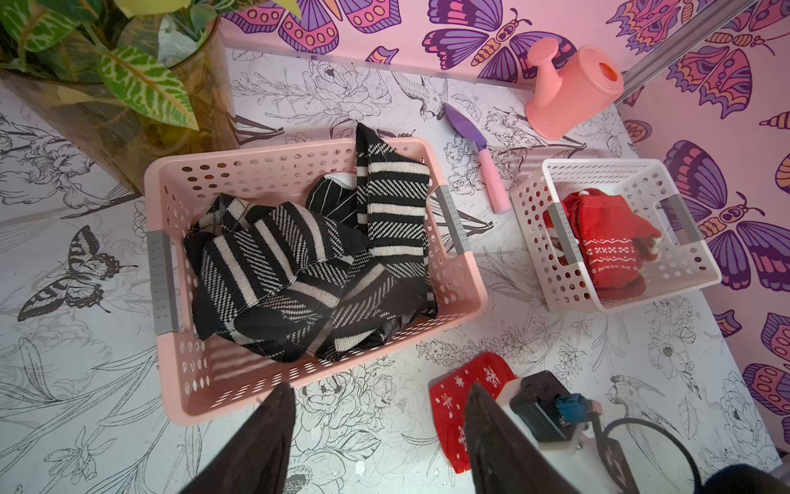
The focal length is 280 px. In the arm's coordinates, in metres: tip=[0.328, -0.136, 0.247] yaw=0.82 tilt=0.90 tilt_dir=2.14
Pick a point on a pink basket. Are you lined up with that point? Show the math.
Pink basket: at (299, 148)
Where the gripper would land if it went straight down: (327, 378)
Error right in the picture ≈ -0.045 m
Error up in the picture ≈ 0.206 m
Picture right, in the arm's axes = (cos(yaw), sin(yaw)) = (cos(0.82), sin(0.82)) = (0.682, 0.731)
Picture up, in the arm's axes = (-sin(yaw), cos(yaw)) = (-0.731, 0.682)
Move = error right × picture right + error up × picture up = -0.045 × (0.682, 0.731) + 0.206 × (-0.731, 0.682) = (-0.181, 0.108) m
New position = tip + move = (0.328, -0.136) + (-0.181, 0.108) = (0.147, -0.028) m
Length of the move = √((-0.181)² + 0.108²) = 0.211 m
Lined up (within 0.02 m)? 0.211 ≥ 0.02, so no
